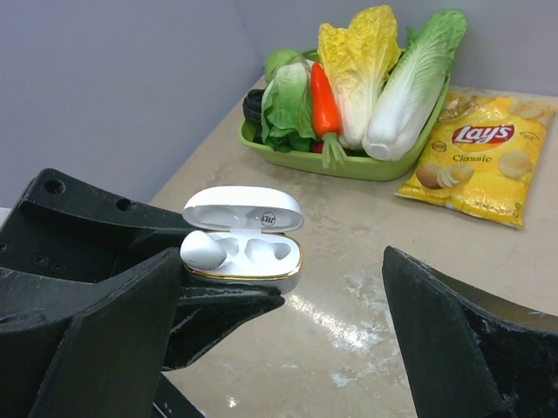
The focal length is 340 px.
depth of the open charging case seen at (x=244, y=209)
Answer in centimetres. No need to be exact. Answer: 15 centimeters.
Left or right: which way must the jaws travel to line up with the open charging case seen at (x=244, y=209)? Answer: Left.
